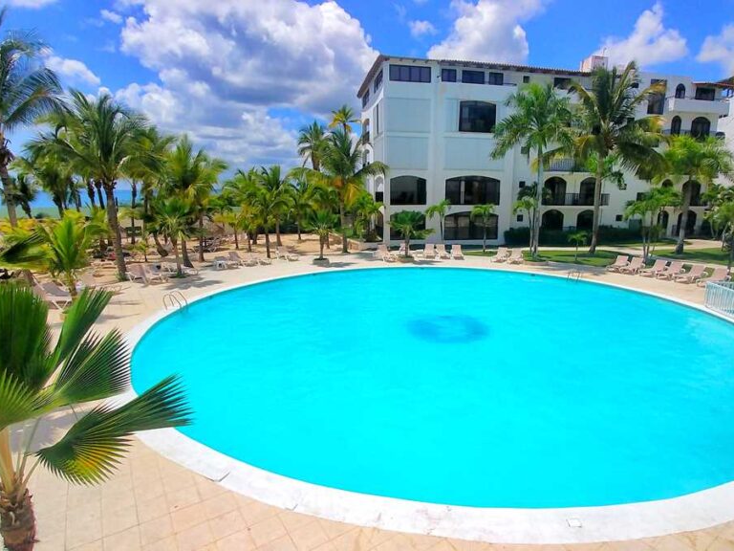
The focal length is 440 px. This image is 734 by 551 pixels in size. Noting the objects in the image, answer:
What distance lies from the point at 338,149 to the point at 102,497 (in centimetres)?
2276

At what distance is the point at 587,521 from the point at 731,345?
9765mm

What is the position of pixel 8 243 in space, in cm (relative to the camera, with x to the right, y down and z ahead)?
(-754, -68, 979)

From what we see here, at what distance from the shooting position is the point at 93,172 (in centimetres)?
1740

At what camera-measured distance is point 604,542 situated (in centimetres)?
465

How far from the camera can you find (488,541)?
4.72 meters

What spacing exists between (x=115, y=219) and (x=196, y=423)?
13329 mm

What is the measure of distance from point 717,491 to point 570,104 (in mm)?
22825

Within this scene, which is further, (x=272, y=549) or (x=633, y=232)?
(x=633, y=232)

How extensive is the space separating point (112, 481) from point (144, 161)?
15.2 metres

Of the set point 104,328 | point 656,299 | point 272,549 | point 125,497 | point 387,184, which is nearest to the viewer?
point 272,549

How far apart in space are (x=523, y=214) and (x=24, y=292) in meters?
32.4

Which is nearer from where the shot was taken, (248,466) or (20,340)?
(20,340)

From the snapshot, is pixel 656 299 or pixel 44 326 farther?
pixel 656 299

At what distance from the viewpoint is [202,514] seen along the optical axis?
5221 millimetres

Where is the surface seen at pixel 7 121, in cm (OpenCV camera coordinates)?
(-1135, -490, 1470)

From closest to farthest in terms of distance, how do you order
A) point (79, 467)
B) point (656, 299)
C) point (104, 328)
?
point (79, 467) → point (104, 328) → point (656, 299)

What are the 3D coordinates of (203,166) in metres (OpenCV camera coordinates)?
(-7.68, -5.14, 21.42)

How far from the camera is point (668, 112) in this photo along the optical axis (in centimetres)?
3361

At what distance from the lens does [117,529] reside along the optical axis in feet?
16.4

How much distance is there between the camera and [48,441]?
22.5ft

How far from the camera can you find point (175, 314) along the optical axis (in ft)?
47.2

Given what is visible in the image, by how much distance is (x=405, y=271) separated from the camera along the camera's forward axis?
22066 millimetres
